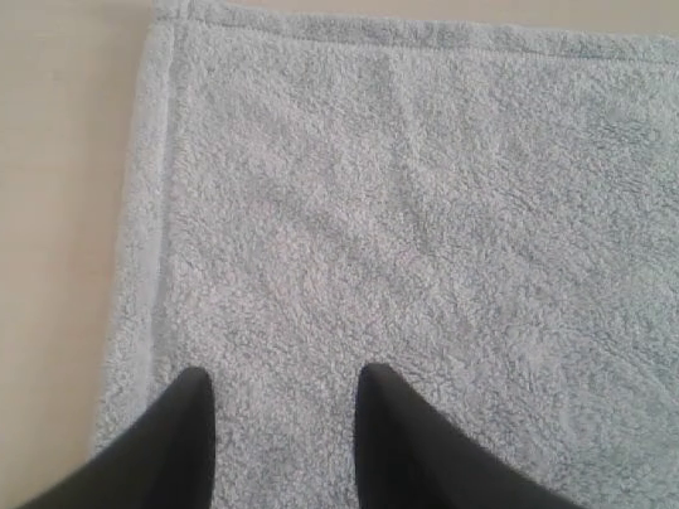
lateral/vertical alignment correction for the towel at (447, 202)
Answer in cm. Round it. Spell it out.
seven centimetres to the right, then zero centimetres up
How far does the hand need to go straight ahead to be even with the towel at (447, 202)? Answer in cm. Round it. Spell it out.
seventeen centimetres
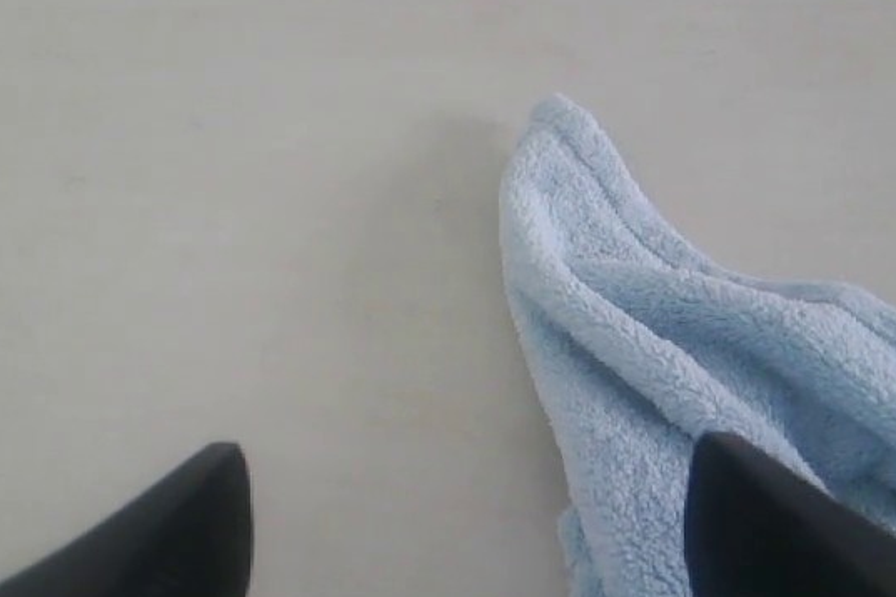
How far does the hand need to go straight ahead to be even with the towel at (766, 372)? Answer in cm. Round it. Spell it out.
sixteen centimetres
